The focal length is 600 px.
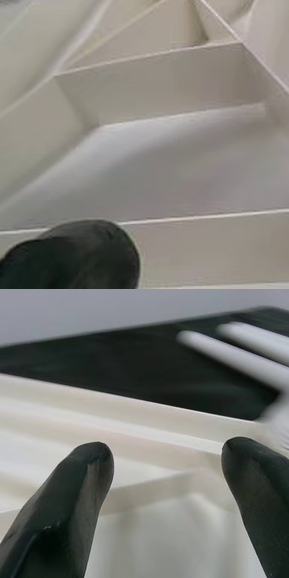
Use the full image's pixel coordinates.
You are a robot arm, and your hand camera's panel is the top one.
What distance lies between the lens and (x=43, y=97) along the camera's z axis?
264 mm

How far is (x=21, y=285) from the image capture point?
7.3cm

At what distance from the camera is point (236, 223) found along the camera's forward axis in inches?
5.89

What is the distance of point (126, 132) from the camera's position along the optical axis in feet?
0.862

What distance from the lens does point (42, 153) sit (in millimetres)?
264

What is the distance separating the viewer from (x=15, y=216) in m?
0.240

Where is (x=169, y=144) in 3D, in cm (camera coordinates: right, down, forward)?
(1.1, 0.0, 24.4)

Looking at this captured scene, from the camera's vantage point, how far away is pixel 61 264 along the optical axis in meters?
0.079

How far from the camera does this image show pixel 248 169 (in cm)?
21.1

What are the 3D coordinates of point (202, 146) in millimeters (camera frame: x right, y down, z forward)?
(23, 1, 235)

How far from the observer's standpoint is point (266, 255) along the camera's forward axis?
0.492 feet
